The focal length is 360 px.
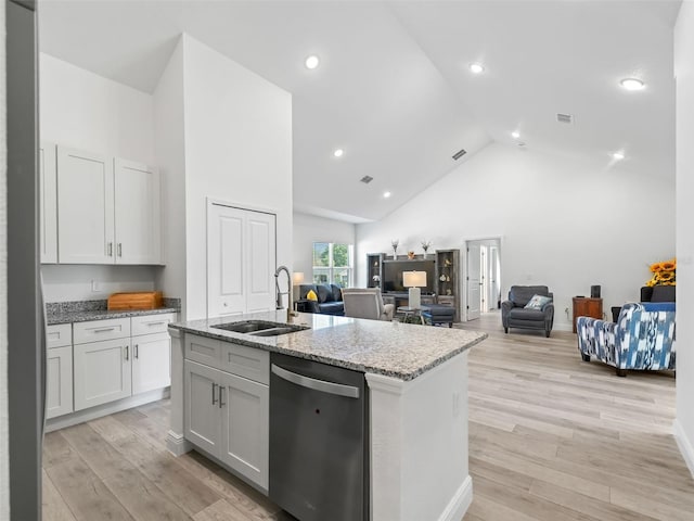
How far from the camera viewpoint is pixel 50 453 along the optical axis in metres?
2.52

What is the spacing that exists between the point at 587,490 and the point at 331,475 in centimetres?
156

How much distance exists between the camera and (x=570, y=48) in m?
3.11

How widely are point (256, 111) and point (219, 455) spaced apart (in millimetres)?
3497

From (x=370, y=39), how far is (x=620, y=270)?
6.05 m

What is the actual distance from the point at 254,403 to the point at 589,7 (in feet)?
11.4

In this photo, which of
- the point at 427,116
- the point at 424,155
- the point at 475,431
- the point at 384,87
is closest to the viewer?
the point at 475,431

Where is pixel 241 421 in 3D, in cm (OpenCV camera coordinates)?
(-59, 90, 202)

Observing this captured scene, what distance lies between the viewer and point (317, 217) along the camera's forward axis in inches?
365

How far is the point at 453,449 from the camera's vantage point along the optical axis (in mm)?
1806

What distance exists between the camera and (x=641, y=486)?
2.08 m

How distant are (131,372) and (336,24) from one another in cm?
406

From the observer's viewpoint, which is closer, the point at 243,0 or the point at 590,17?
the point at 590,17

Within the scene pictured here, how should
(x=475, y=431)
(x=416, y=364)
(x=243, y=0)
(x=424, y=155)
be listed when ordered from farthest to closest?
(x=424, y=155)
(x=243, y=0)
(x=475, y=431)
(x=416, y=364)

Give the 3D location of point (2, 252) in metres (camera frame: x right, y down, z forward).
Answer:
(-0.44, -0.01, 0.46)

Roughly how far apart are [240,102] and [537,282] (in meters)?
6.65

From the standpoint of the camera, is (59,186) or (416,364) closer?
(416,364)

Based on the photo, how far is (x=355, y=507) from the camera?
149 cm

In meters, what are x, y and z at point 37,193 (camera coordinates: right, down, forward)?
(-0.45, -0.10, 0.52)

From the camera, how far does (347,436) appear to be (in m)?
1.51

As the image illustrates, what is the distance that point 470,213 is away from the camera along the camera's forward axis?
8.51m

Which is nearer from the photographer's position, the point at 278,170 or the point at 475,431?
the point at 475,431

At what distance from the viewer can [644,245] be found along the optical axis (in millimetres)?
6469
